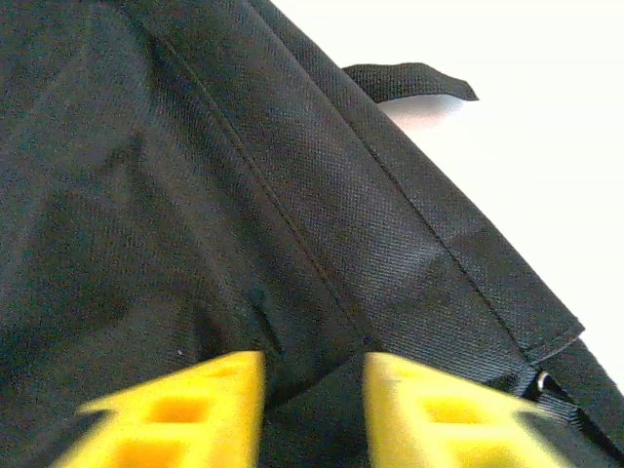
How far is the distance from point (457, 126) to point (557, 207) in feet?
0.201

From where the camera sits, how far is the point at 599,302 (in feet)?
0.567

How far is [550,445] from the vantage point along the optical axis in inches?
2.20

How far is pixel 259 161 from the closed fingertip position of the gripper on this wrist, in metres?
0.068

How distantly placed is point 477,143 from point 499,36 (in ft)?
0.199

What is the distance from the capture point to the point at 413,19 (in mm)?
206

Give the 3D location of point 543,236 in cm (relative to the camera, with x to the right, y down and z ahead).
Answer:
(11.1, 0.1, 18.0)

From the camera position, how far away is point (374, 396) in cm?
8.3

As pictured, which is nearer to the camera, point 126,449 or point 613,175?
point 126,449

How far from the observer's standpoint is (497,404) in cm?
6.7

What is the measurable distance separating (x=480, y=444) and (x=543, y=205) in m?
0.158

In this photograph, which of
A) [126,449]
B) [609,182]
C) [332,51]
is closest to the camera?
[126,449]

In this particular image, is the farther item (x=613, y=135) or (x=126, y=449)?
(x=613, y=135)

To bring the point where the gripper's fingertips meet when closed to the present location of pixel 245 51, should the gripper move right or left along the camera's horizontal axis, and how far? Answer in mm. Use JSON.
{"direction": "left", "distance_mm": 24}

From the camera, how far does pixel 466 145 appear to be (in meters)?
0.191

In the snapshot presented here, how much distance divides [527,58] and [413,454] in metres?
0.209

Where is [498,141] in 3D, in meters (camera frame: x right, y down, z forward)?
(0.094, -0.046, 0.190)

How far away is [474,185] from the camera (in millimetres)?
188

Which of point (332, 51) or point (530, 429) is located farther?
point (332, 51)

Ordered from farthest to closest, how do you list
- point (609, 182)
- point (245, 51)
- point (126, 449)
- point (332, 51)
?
point (332, 51) > point (609, 182) > point (245, 51) > point (126, 449)

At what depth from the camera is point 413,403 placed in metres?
0.068

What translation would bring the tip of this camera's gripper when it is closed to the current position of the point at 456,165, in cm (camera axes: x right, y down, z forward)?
(7.2, -6.8, 9.7)

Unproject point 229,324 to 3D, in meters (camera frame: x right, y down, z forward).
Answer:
(-0.027, 0.030, 0.128)

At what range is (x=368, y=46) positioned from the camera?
20.7 cm

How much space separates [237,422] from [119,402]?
0.071ft

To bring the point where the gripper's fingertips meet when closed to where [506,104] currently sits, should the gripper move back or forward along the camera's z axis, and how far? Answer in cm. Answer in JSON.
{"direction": "forward", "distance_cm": 9.8}

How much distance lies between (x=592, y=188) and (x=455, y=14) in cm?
11.4
